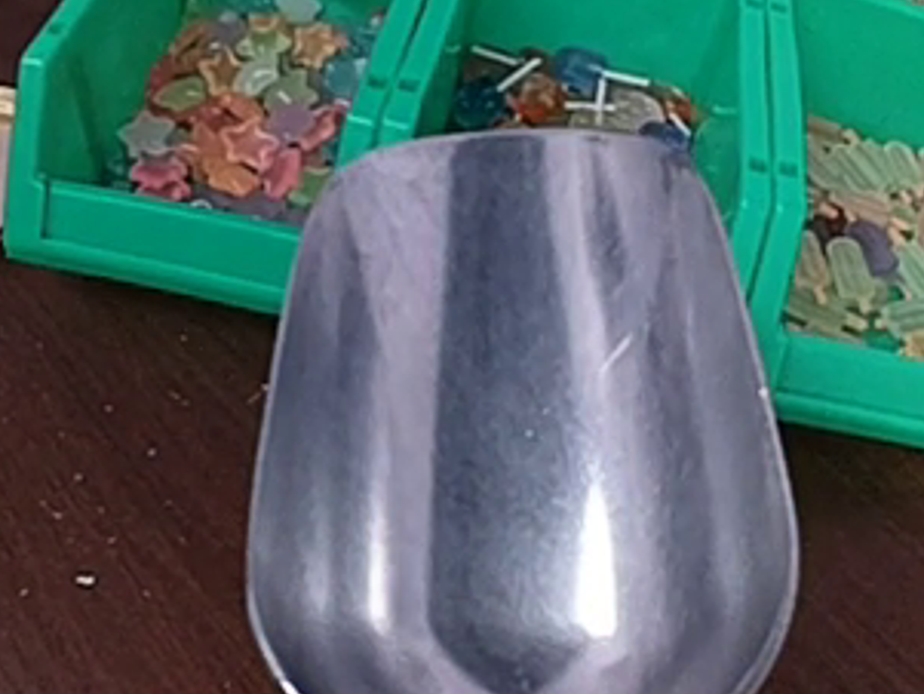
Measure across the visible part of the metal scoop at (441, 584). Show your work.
Actual size ≈ 5.5 cm
Opposite edges: (250, 584), (793, 584)
Size in pixels = 793 - 250 = 543 px
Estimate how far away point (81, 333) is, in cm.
33.7
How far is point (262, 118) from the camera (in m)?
0.385
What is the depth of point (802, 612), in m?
0.312
